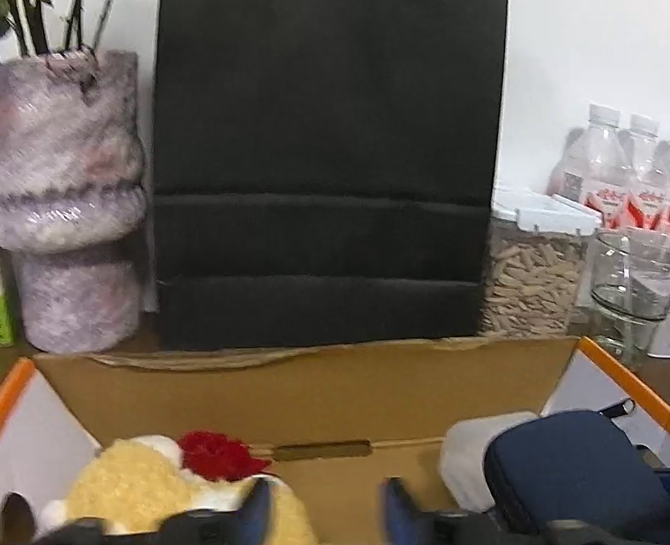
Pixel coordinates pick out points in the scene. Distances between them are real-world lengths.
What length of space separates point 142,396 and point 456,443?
173mm

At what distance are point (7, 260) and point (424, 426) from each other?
1.256 ft

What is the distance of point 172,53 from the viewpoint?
1.131ft

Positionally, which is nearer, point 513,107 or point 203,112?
point 203,112

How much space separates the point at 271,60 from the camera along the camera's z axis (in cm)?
35.7

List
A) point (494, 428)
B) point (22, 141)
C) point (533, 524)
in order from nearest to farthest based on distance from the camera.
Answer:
point (533, 524) < point (494, 428) < point (22, 141)

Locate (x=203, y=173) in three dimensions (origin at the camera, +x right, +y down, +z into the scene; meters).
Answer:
(-0.095, -0.075, 0.374)

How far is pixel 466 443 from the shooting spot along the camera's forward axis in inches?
10.07

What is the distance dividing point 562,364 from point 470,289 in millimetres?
122

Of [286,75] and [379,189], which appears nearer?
[286,75]

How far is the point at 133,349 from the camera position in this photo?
418 mm

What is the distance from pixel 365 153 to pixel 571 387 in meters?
0.218

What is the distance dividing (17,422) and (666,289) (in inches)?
21.37

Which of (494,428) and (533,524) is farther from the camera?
(494,428)

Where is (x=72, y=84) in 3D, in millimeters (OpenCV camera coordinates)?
(-185, -142, 329)

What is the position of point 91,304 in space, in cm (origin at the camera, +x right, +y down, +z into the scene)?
(-19.8, 2.0, 39.7)

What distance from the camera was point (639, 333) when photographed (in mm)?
434

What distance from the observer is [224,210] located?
0.384 meters

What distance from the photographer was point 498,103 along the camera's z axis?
36.9 centimetres

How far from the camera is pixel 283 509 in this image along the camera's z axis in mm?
182

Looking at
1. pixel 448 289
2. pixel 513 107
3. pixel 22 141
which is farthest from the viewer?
pixel 513 107

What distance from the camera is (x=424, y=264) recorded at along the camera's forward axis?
41.4cm

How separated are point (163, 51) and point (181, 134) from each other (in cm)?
6.5
